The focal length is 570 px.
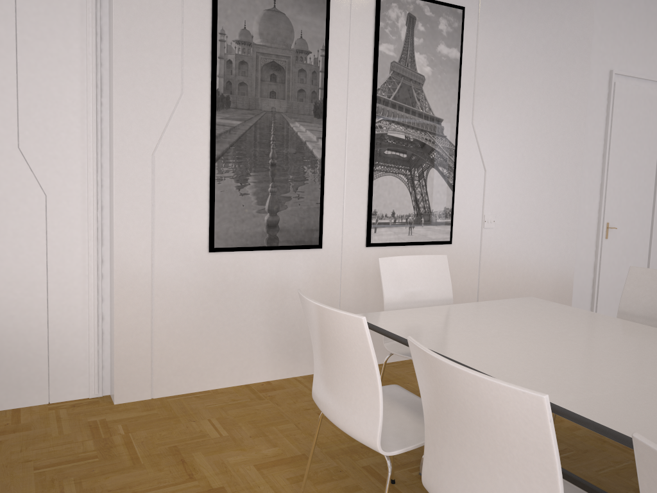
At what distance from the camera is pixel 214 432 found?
9.85ft

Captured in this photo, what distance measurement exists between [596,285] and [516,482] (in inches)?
187

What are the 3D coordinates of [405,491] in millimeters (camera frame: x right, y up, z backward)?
(336, -1126, -2495)

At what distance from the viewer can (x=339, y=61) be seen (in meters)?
3.79

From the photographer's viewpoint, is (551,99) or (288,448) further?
(551,99)

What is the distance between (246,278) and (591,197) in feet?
11.7

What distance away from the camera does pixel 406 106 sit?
4.06 m

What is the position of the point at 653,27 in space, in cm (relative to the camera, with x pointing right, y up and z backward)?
(320, 203, -560)

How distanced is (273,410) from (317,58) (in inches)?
87.2

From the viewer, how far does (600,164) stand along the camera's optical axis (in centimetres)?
543

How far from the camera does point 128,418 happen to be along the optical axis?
313cm

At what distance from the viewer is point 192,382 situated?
3.53 metres

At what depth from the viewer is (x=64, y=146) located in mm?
3198

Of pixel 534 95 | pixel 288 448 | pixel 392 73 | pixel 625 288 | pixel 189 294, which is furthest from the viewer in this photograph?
pixel 534 95

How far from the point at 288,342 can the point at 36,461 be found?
164 centimetres

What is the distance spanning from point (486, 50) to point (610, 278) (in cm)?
274

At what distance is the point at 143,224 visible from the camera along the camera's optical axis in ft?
10.8

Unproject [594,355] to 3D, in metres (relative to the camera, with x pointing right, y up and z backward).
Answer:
(1.00, -0.46, -2.14)

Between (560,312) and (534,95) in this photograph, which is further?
(534,95)

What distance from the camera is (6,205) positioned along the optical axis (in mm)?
3092

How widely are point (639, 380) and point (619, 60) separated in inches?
176

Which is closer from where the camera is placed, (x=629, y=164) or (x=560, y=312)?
(x=560, y=312)

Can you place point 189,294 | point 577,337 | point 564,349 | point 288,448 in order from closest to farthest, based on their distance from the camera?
1. point 564,349
2. point 577,337
3. point 288,448
4. point 189,294
